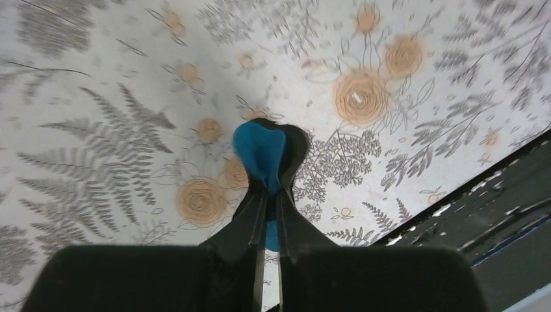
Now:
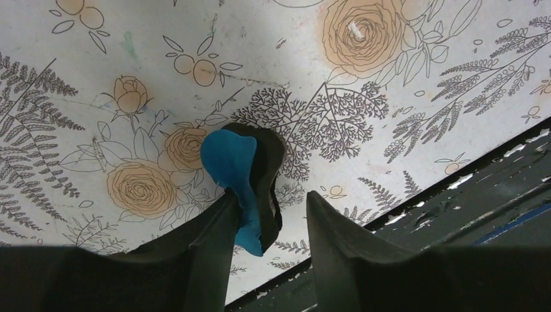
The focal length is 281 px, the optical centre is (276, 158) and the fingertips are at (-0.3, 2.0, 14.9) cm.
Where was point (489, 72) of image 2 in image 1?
[447, 128]
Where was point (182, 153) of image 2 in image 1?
[235, 174]
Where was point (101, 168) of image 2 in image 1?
[176, 182]
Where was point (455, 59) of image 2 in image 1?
[423, 118]
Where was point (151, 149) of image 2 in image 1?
[215, 170]
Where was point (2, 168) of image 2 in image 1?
[110, 178]
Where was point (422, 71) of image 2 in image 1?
[402, 125]
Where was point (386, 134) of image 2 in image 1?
[381, 168]
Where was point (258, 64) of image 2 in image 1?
[294, 116]
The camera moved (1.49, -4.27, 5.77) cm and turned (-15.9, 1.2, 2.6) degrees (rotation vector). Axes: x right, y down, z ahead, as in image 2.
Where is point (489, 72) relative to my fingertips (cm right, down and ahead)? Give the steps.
In image 1: (447, 128)
Lens distortion: small
Corrected for the turn = (447, 128) rotated by (15.9, -1.2, -2.6) degrees = (448, 37)
Parallax in x = 448 - 489 = -41 px
Pixels from centre = 448 - 276 = 172 px
Depth = (focal length * move right - pixels from centre * move ahead) / parallax = (281 * 1.49 - 172 * 5.77) / (-41) = (418.69 - 992.44) / (-41) = -573.75 / (-41) = 14.0 cm
Right of the camera: about 10.8 cm
Down from the camera: about -4.3 cm
Offset = (right, down, depth) - fingertips = (10.8, -4.3, 14.0) - (-0.3, 2.0, 14.9) = (11.1, -6.3, -0.9) cm
Is that point where the fingertips would close? no
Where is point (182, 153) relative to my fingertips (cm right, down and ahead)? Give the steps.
In image 1: (235, 174)
Lens distortion: small
Corrected for the turn = (235, 174) rotated by (15.9, -1.2, -2.6) degrees = (227, 97)
Parallax in y = 97 - 153 = -56 px
Pixels from centre = 97 - 158 = -61 px
Depth = (focal length * move down - pixels from centre * move ahead) / parallax = (281 * (-4.27) - (-61) * 5.77) / (-56) = (-1199.87 - (-351.97)) / (-56) = -847.9 / (-56) = 15.1 cm
Right of the camera = (x - centre x) * depth / focal length = (182 - 276) * 15.1 / 281 = -5.1 cm
Down from the camera = (y - centre y) * depth / focal length = (153 - 158) * 15.1 / 281 = -0.3 cm
Offset = (right, down, depth) - fingertips = (-5.1, -0.3, 15.1) - (-0.3, 2.0, 14.9) = (-4.8, -2.3, 0.2) cm
Is that point where the fingertips would close? no
